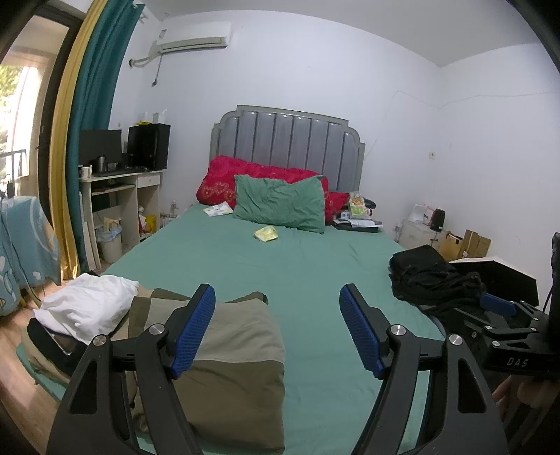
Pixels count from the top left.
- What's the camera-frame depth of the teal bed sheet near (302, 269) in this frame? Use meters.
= 0.868
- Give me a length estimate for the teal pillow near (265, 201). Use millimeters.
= 605
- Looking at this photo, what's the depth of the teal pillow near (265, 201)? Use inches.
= 56.3
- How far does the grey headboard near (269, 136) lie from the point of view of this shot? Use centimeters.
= 187.4
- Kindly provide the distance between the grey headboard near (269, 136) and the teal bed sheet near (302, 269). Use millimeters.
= 1442
